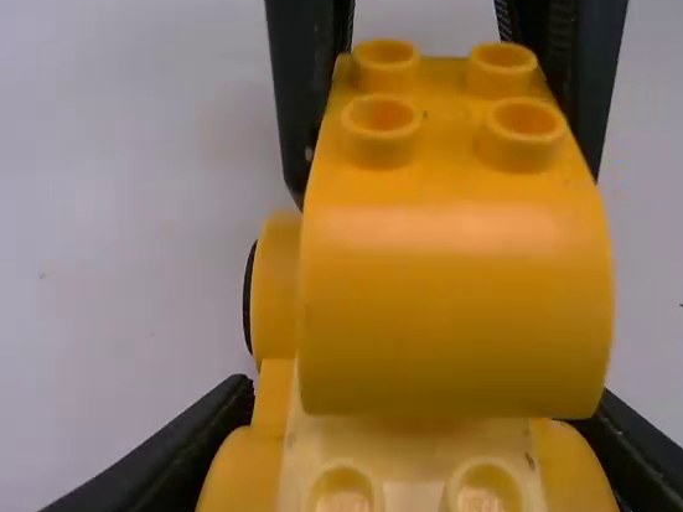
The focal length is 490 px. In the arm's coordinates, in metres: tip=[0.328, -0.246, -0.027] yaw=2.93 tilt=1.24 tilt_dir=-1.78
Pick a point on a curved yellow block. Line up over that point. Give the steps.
Curved yellow block: at (456, 309)
Where the gripper would land: (406, 399)
Error right in the image: about 0.006 m
Error up in the image: about -0.013 m, after correcting for the viewing angle (in raw pixels, the point is above the landing spot)
Image right, in the arm's axes = (cos(yaw), sin(yaw)) = (cos(2.93), sin(2.93)) = (-0.978, 0.210)
Image up, in the arm's axes = (-sin(yaw), cos(yaw)) = (-0.210, -0.978)
Move = error right * image right + error up * image up = 0.006 * (-0.978, 0.210) + (-0.013) * (-0.210, -0.978) = (-0.003, 0.014) m
Goal = tip + move = (0.328, -0.246) + (-0.003, 0.014) = (0.325, -0.232) m
Distance to move = sqrt((-0.003)^2 + 0.014^2) = 0.014 m
Already lined up (within 0.02 m)? 0.014 < 0.02, so yes
